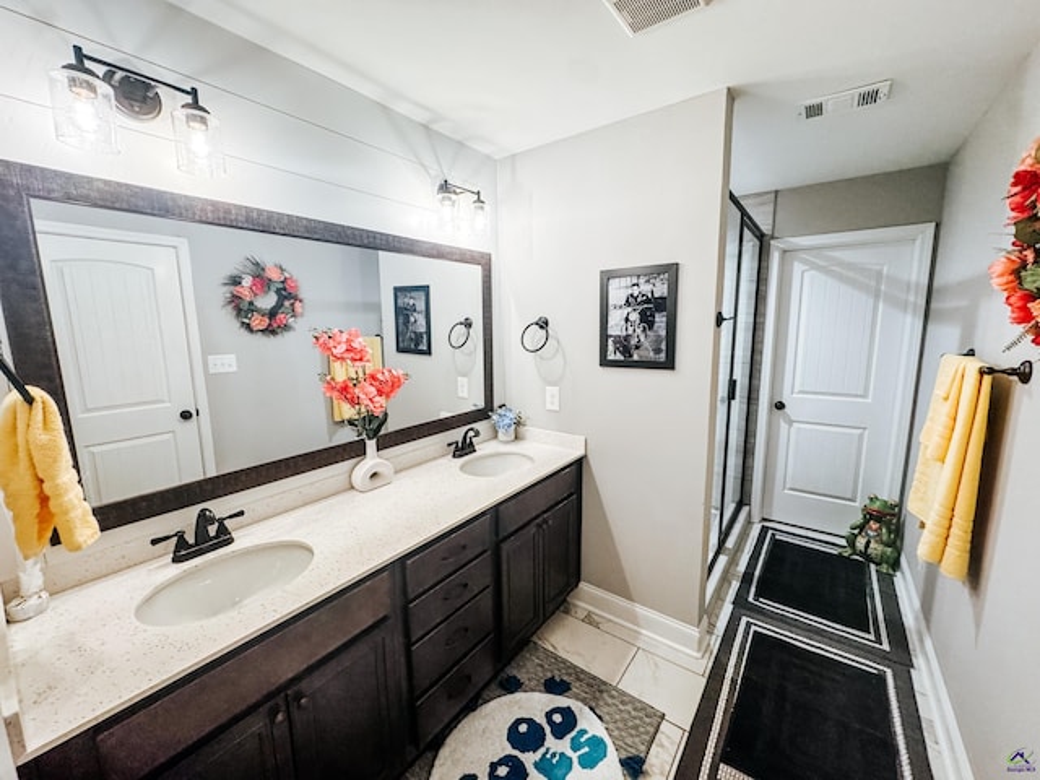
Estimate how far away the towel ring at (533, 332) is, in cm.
233.8
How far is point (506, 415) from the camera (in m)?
2.396
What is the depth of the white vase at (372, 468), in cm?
178.4
